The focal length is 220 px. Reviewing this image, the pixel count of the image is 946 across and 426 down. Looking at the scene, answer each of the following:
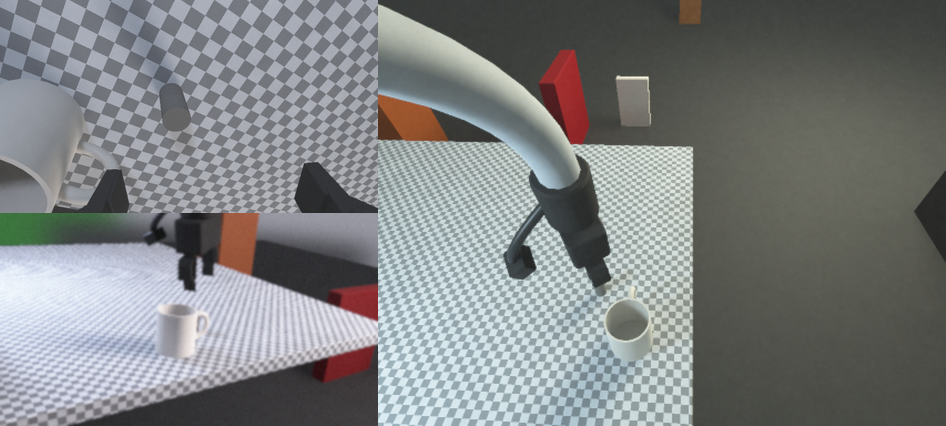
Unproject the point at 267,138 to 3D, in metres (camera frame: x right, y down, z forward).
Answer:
(0.082, 0.033, 0.234)

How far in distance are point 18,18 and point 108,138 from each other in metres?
0.109

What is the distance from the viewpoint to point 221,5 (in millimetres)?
160

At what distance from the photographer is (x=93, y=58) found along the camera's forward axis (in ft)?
0.536

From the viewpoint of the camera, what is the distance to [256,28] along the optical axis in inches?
6.81

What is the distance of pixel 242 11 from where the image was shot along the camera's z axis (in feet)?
0.541

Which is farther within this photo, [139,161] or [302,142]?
[302,142]

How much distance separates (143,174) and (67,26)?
15.2 cm

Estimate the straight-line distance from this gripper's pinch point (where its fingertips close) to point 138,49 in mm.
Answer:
111

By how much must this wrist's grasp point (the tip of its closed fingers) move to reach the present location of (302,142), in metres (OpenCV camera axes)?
(0.115, 0.004, 0.142)

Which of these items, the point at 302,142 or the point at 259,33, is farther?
the point at 302,142

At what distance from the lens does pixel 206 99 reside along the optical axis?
0.197 m

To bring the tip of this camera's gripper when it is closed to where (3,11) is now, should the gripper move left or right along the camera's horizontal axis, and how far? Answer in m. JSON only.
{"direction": "left", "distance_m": 0.128}

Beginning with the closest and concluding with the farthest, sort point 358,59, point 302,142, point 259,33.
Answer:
point 259,33
point 358,59
point 302,142

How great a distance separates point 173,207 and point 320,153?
0.185 meters

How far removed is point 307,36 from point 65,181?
0.257 metres

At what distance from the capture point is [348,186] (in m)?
0.305

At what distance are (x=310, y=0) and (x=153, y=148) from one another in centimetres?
18.1

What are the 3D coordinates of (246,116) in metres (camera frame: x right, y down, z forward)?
(0.056, 0.009, 0.214)

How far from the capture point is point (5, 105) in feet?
0.427

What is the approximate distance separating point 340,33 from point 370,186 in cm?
25.4

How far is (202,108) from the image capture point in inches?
7.93

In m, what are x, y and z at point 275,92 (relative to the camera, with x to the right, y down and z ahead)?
(0.081, -0.013, 0.206)

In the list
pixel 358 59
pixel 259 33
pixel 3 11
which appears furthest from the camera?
pixel 358 59

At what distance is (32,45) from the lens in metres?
0.152
